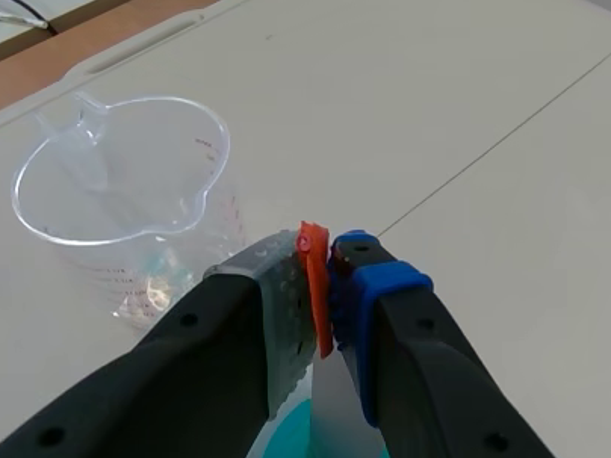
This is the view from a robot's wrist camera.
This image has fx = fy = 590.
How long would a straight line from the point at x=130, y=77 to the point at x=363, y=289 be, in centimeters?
About 39.4 cm apart.
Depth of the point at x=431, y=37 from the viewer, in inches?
That's 17.3 in.
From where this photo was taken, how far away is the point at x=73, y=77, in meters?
It's roughly 0.463 m from the lens.
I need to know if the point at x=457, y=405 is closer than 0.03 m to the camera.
no
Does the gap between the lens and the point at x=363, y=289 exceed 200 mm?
no
